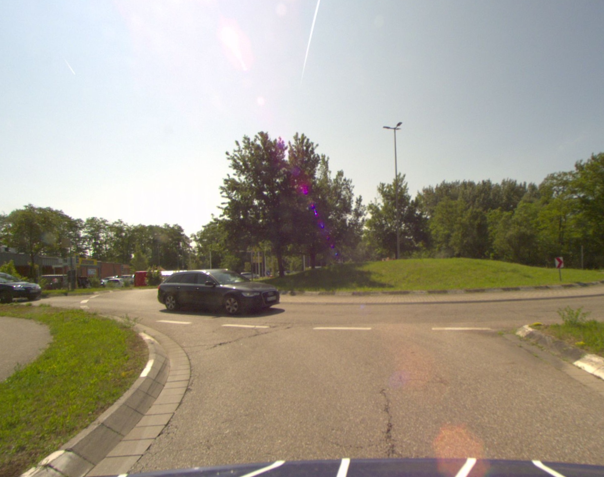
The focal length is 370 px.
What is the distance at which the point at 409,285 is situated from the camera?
18.0m

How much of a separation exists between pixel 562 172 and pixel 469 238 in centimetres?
1378

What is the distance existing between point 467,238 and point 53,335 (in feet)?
151

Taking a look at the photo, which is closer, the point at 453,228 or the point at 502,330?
the point at 502,330

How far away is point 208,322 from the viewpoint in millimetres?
11684

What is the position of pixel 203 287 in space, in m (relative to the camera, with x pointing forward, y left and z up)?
(12.71, 3.15, -1.65)

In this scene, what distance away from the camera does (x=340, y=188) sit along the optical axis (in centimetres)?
3495

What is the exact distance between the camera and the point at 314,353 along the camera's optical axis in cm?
698

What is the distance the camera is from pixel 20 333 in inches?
429

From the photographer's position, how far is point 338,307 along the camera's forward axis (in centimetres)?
1363

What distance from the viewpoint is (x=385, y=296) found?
14.9 meters

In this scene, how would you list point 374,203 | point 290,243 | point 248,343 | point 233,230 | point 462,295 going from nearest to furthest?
point 248,343 → point 462,295 → point 233,230 → point 290,243 → point 374,203

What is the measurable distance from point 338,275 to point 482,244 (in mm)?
32890

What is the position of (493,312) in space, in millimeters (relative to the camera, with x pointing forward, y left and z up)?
(11067, -6161, -2359)

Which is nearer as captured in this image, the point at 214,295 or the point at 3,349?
the point at 3,349

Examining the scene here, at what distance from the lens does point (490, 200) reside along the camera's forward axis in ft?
242

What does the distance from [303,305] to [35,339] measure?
7.87 meters

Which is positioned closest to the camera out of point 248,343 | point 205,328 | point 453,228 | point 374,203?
point 248,343

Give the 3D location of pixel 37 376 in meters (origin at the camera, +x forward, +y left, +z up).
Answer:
(5.97, 3.93, -2.10)

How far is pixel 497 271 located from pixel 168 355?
1839 centimetres

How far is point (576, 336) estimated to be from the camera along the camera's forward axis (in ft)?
20.5

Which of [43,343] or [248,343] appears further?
[43,343]

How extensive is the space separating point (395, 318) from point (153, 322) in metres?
7.63
